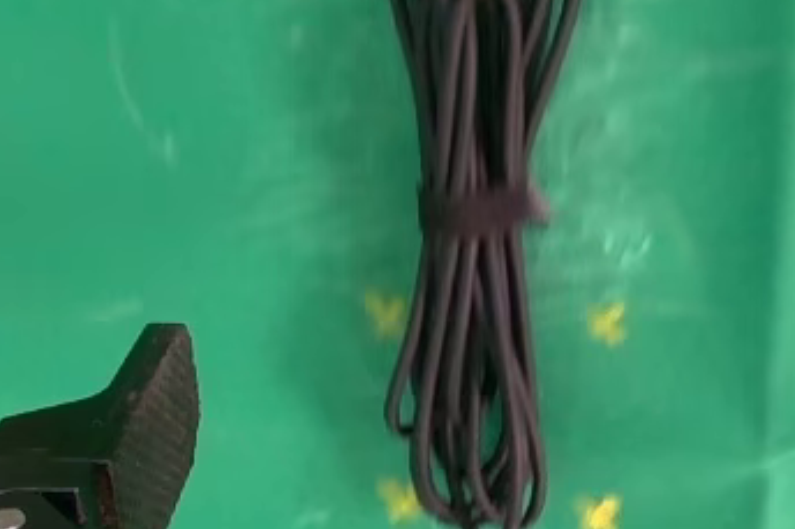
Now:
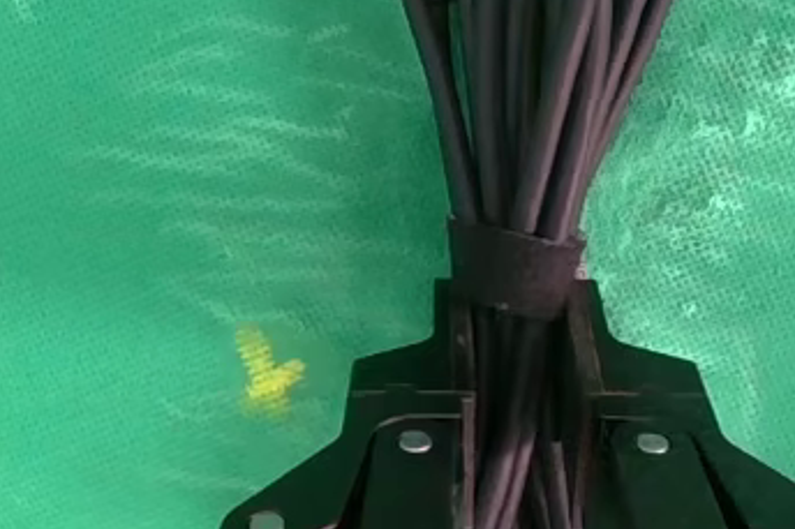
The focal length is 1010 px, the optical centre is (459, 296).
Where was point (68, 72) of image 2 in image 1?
[207, 185]
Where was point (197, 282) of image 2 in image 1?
[322, 280]
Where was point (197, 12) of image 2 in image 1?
[263, 125]
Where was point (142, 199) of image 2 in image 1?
[273, 243]
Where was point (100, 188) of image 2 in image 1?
[249, 244]
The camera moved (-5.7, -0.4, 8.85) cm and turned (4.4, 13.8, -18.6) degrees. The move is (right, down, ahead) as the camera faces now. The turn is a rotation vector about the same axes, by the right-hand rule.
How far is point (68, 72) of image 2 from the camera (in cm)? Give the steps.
In image 1: (207, 185)
Lens distortion: small
Without the rotation = (207, 185) rotated by (-4.4, -13.8, 18.6) degrees = (-23, 134)
Shift in x = -23 − 68 = -91 px
Pixels from centre = -23 − 459 = -482 px
Depth = (focal length × move right − pixels from centre × move ahead) / shift = (1010 × (-5.7) − (-482) × 8.85) / (-91) = (-5757 − (-4265.7)) / (-91) = -1491.3 / (-91) = 16.4 cm
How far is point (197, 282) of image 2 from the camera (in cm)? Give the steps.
In image 1: (322, 280)
Lens distortion: small
Without the rotation = (322, 280) rotated by (-4.4, -13.8, 18.6) degrees = (66, 271)
Shift in x = 66 − 197 = -131 px
Pixels from centre = 66 − 459 = -393 px
Depth = (focal length × move right − pixels from centre × move ahead) / shift = (1010 × (-5.7) − (-393) × 8.85) / (-131) = (-5757 − (-3478.05)) / (-131) = -2278.95 / (-131) = 17.4 cm
